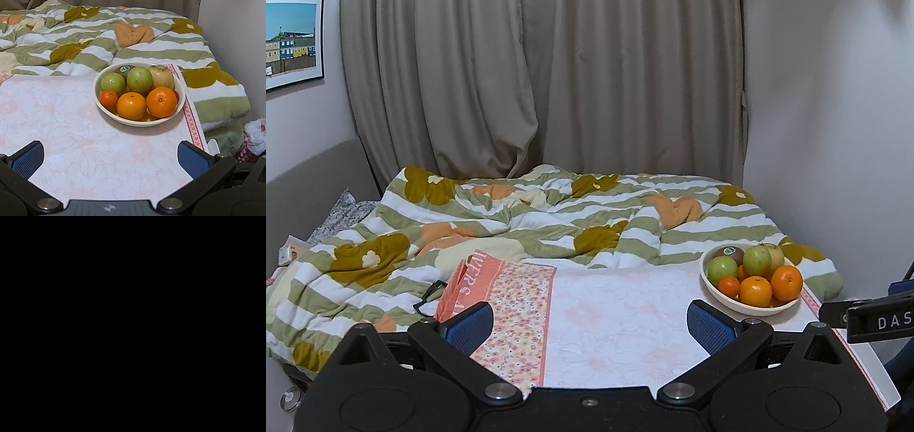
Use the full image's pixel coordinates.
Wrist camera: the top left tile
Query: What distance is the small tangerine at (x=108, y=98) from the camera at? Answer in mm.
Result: roughly 408 mm
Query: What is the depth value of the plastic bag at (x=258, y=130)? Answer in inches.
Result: roughly 30.4 in
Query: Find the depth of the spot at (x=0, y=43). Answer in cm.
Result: roughly 91.1 cm
